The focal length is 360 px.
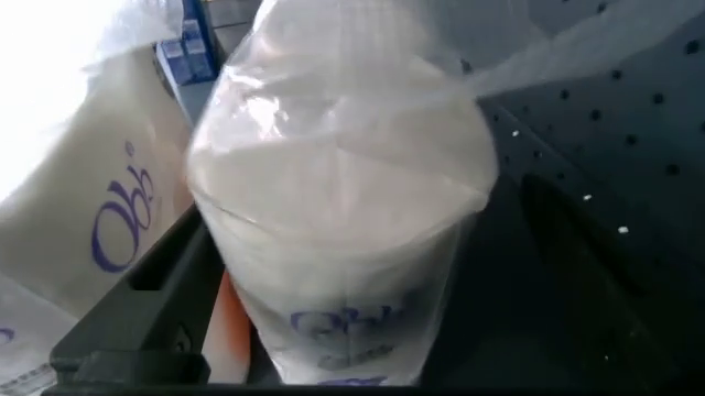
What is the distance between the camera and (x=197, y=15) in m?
0.381

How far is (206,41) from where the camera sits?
0.401m
